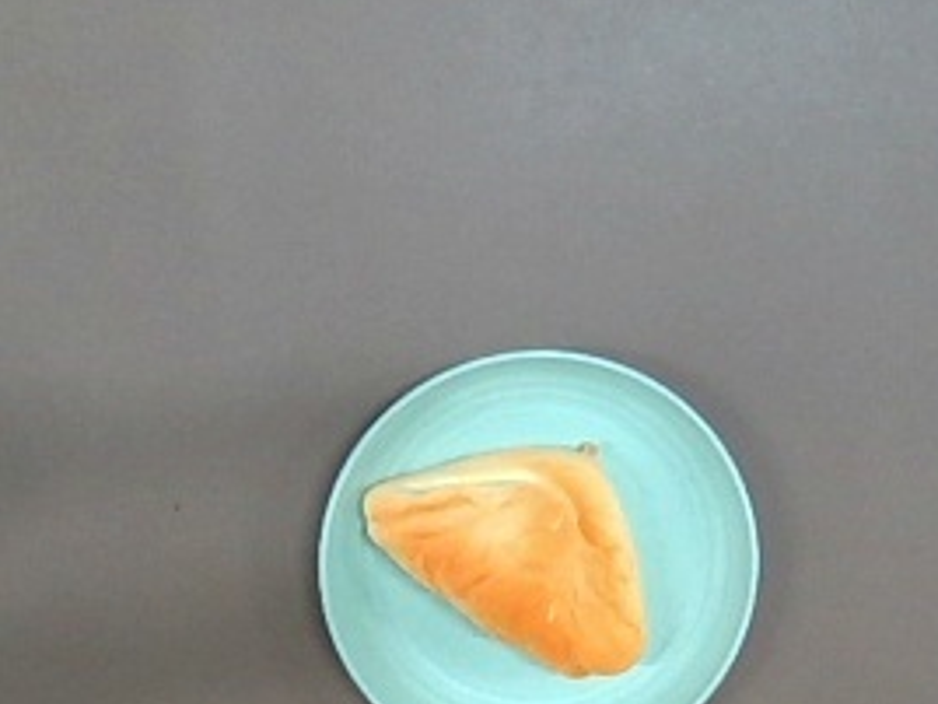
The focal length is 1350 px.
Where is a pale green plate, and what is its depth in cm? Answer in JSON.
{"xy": [474, 698], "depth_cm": 63.4}
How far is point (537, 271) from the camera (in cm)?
61.6
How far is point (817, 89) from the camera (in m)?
0.608
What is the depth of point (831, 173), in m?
0.614
